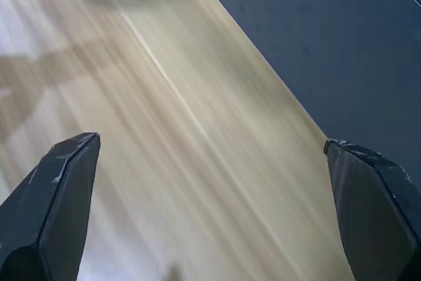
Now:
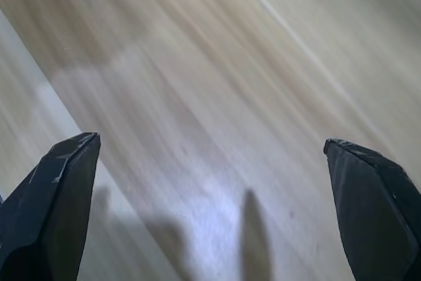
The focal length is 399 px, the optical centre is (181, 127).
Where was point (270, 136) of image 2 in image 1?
[141, 156]
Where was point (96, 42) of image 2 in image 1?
[7, 60]
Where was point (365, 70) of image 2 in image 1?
[223, 120]
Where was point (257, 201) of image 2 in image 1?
[121, 204]
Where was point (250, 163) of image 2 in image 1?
[121, 174]
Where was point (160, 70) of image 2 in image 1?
[59, 92]
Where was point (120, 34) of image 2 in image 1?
[30, 59]
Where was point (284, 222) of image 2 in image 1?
[142, 224]
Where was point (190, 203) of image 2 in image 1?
hidden
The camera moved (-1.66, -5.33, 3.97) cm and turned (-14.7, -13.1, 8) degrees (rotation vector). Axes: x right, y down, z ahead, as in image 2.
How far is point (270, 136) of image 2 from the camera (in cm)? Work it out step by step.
In image 1: (141, 156)
Lens distortion: small
With the camera's turn undone = (141, 156) rotated by (14.7, 13.1, -8) degrees = (230, 51)
Disparity in y = 51 − 136 = -85 px
Pixels from centre = 51 − 127 = -76 px
Depth = (focal length × move down − pixels from centre × move ahead) / disparity = (399 × (-5.33) − (-76) × 3.97) / (-85) = (-2126.67 − (-301.72)) / (-85) = -1824.95 / (-85) = 21.5 cm
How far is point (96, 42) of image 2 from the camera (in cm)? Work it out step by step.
In image 1: (7, 60)
Lens distortion: small
With the camera's turn undone = (7, 60) rotated by (14.7, 13.1, -8) degrees = (85, -24)
Disparity in y = -24 − 42 = -66 px
Pixels from centre = -24 − 127 = -151 px
Depth = (focal length × move down − pixels from centre × move ahead) / disparity = (399 × (-5.33) − (-151) × 3.97) / (-66) = (-2126.67 − (-599.47)) / (-66) = -1527.2 / (-66) = 23.1 cm
